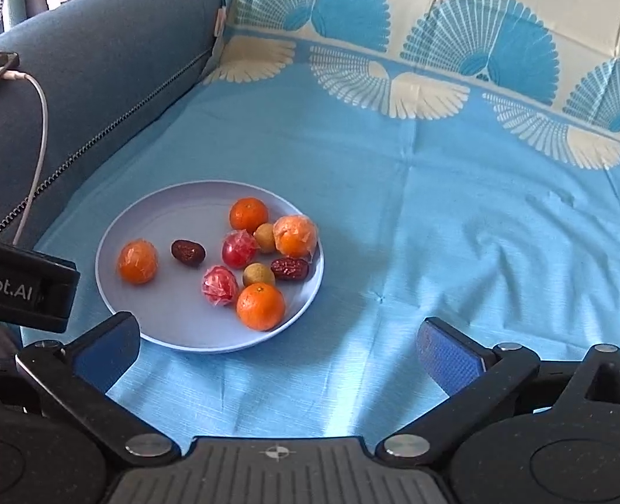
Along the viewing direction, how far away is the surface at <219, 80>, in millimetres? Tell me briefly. Seen from the camera, the surface at <219, 80> lies at a depth of 643 mm.
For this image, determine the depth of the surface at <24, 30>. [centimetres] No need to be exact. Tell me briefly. The depth of the surface at <24, 30> is 39 cm.
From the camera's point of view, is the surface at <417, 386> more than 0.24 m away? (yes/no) Yes
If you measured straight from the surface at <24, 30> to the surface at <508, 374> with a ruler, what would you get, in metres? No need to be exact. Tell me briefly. Between the surface at <24, 30> and the surface at <508, 374>, the distance is 0.56 m.
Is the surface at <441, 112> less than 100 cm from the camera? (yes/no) Yes
